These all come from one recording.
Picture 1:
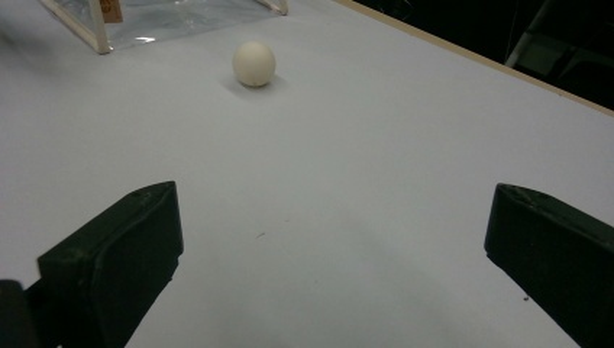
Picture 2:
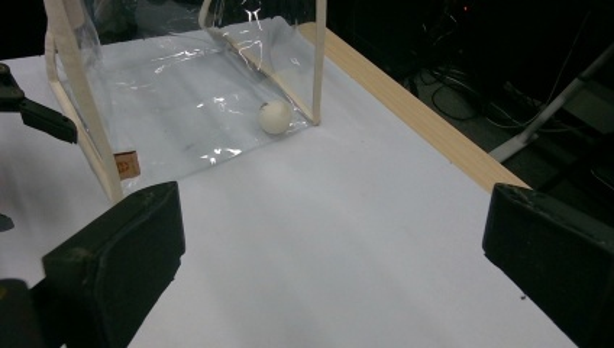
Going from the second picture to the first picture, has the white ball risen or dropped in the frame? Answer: risen
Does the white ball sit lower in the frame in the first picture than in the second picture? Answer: no
